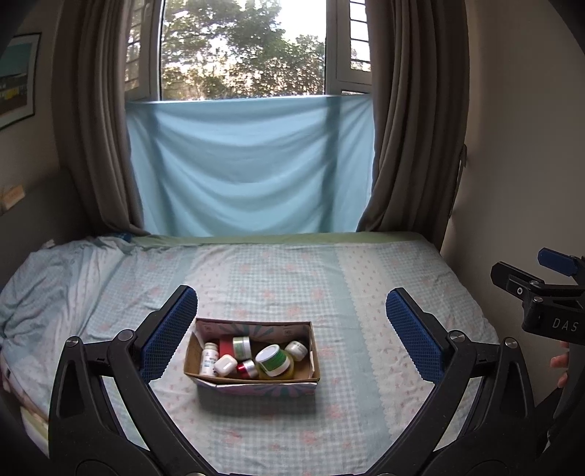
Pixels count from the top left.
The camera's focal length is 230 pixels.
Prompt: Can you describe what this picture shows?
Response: A black gripper with blue pads faces an open box of small jars and containers on a pale checked cover, with a window, grey curtains and a light blue cloth behind it.

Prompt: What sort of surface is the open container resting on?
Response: It rests on a flat surface covered with a pale checked sheet.

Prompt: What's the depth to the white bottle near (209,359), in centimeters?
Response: Roughly 46.8 centimeters.

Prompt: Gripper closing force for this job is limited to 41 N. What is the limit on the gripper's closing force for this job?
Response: 41 N

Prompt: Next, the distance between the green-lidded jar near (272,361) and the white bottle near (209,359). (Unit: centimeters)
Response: Around 16.7 centimeters.

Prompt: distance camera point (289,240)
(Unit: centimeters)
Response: Its depth is about 98.5 centimeters.

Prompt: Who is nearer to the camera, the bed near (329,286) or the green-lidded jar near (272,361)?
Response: The green-lidded jar sits closer.

